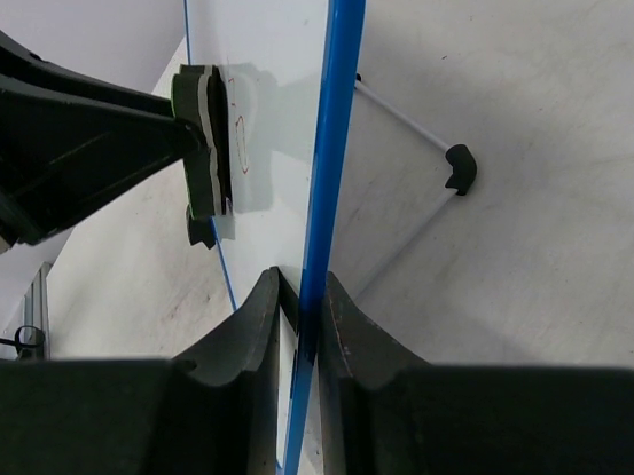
[request] From the camera, how far is the surface at (503, 150)? Say it as you would aloud.
[reply] Twenty-one centimetres
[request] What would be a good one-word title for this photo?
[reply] Whiteboard
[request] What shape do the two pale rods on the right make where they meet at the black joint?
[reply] A sideways V shape
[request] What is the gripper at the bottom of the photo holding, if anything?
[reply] It is holding a white board by its blue edge.
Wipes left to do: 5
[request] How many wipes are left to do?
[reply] 5 wipes
